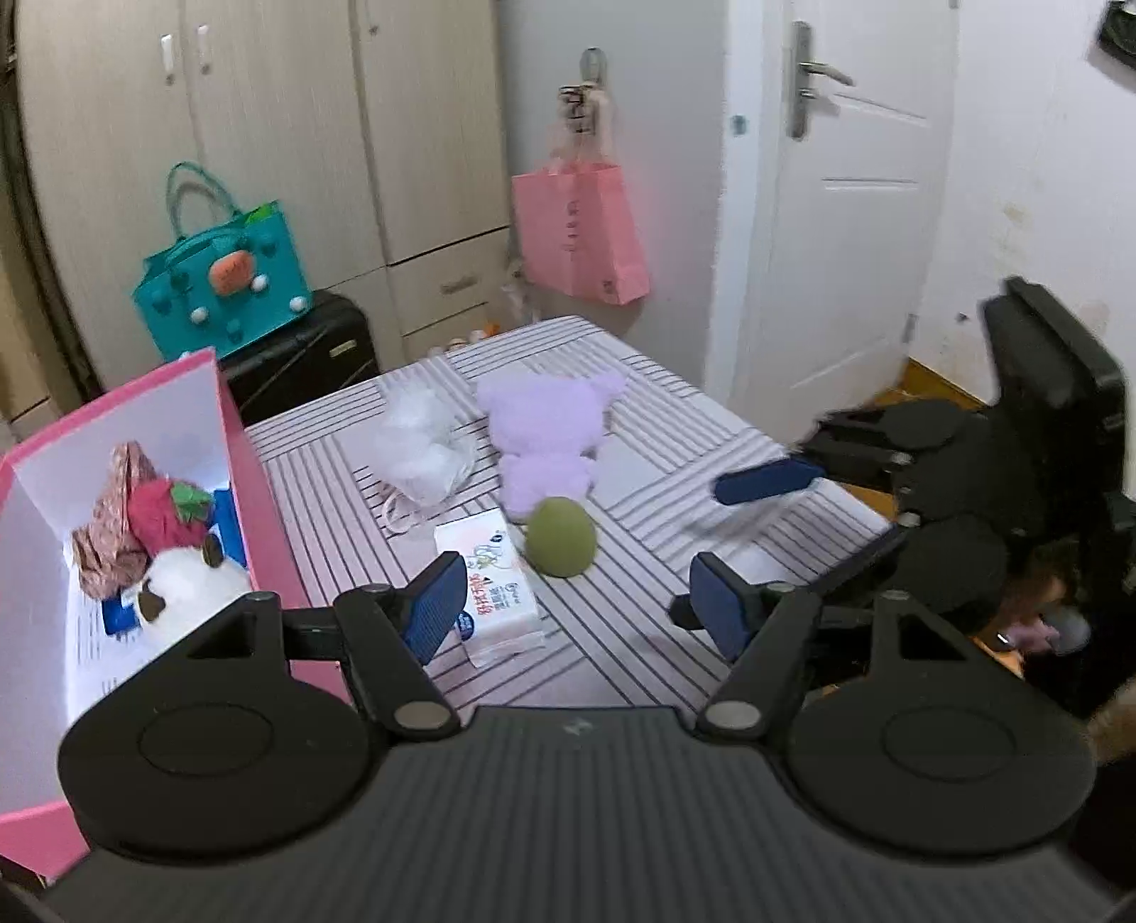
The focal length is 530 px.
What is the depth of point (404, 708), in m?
0.06
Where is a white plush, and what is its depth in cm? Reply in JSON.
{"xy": [189, 586], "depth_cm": 19.6}
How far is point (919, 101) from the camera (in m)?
0.90
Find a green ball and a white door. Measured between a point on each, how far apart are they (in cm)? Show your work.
Green ball: pixel (561, 537), depth ≈ 28.3 cm
White door: pixel (845, 214), depth ≈ 96.7 cm
Difference across the image ≈ 80.3 cm
Depth difference = 96.7 - 28.3 = 68.4 cm
Distance = √(difference across the image² + depth difference²) = √(80.3² + 68.4²) = 105.5 cm
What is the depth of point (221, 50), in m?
0.62
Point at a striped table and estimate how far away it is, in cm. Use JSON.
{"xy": [661, 441], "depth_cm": 39.1}
